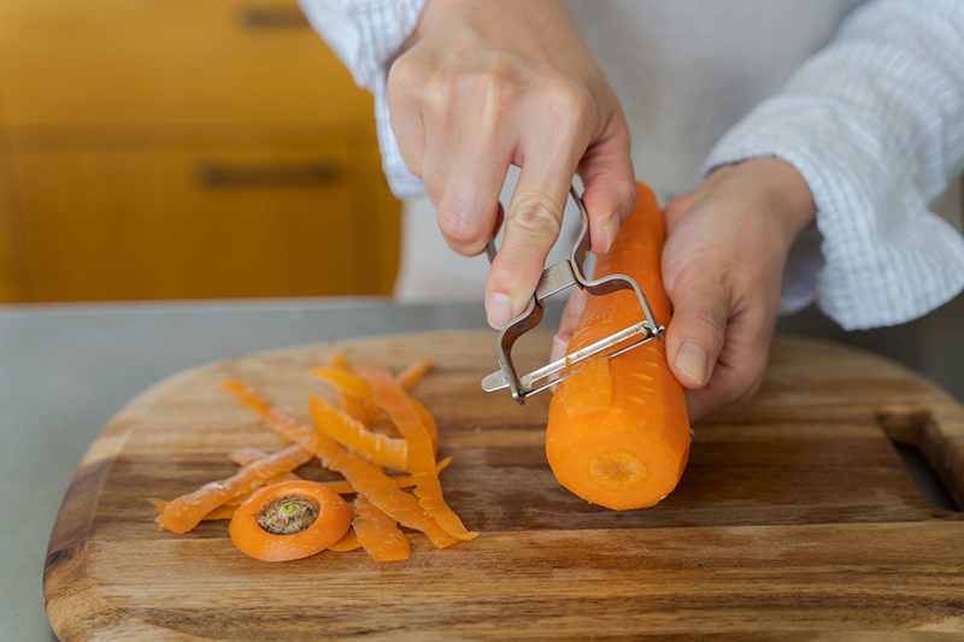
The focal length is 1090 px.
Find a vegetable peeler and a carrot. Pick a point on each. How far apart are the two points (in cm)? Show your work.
Vegetable peeler: at (535, 312), depth ≈ 39.4 cm
Carrot: at (621, 390), depth ≈ 39.5 cm
Difference in the image plane ≈ 4.2 cm
Depth difference = 39.5 − 39.4 = 0.1 cm
Total distance = √(difference in the image plane² + depth difference²) = √(4.2² + 0.1²) = 4.2 cm
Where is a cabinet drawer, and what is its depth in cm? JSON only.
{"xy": [205, 222], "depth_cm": 104.3}
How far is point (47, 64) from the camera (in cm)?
99.0
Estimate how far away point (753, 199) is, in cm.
47.4
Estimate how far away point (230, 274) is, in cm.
106.7
